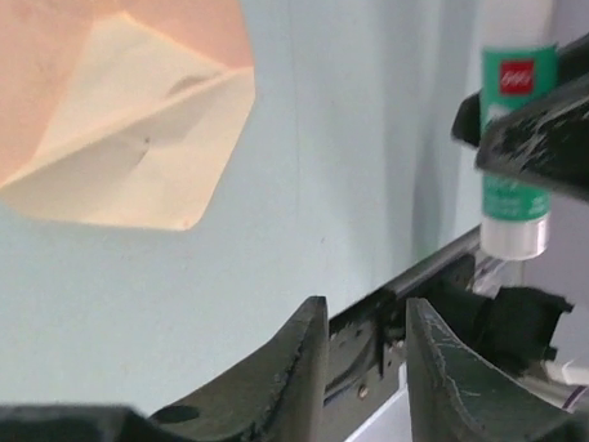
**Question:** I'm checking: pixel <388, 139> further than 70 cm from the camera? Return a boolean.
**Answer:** false

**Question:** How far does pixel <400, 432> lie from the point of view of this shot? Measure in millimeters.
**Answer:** Close to 598 mm.

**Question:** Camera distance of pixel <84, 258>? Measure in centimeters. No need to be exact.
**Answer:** Its depth is about 29 cm.

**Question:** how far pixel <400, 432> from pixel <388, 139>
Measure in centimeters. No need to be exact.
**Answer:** Straight line: 33 cm.

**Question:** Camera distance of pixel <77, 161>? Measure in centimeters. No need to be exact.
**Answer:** 28 cm from the camera.

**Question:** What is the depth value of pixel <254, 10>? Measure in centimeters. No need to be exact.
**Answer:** It's about 34 cm away.

